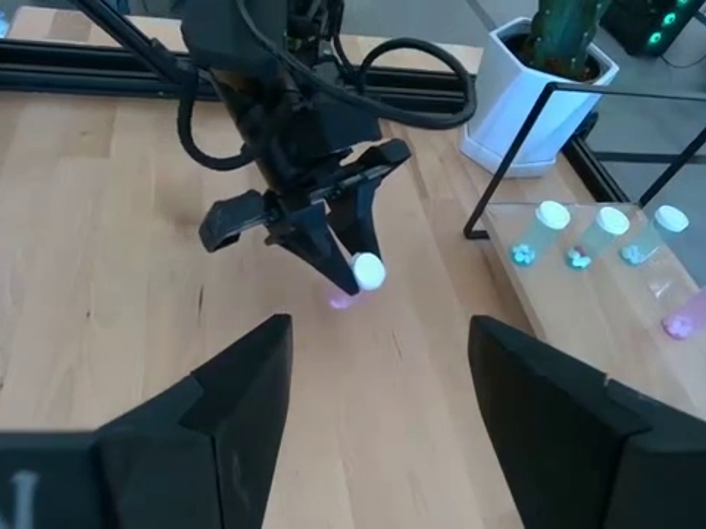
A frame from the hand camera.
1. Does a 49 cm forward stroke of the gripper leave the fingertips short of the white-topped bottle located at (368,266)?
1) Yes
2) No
2
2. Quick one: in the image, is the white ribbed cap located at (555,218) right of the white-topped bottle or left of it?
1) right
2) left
1
